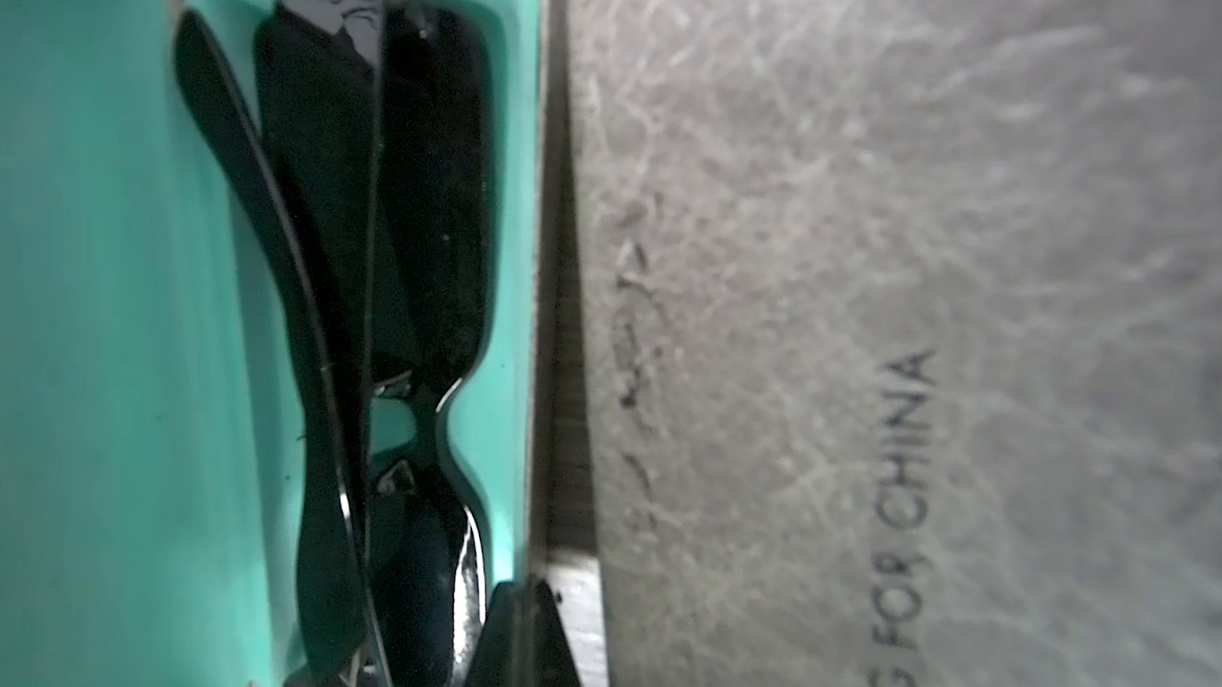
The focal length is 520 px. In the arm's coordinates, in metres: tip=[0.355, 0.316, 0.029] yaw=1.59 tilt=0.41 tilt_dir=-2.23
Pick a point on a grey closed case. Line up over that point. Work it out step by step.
Grey closed case: at (939, 208)
Where the gripper would land: (562, 560)
Offset right in the image ≈ 0.047 m
Offset up in the image ≈ 0.068 m
Image right, in the arm's axes = (cos(yaw), sin(yaw)) = (cos(1.59), sin(1.59)) = (-0.019, 1.000)
Image up, in the arm's axes = (-sin(yaw), cos(yaw)) = (-1.000, -0.019)
Move = offset right · image right + offset up · image up = 0.047 · (-0.019, 1.000) + 0.068 · (-1.000, -0.019) = (-0.069, 0.046) m
Goal = tip + move = (0.355, 0.316) + (-0.069, 0.046) = (0.286, 0.362) m
Distance to move = √((-0.069)² + 0.046²) = 0.083 m
Already lined up (within 0.02 m)? 0.083 ≥ 0.02, so no
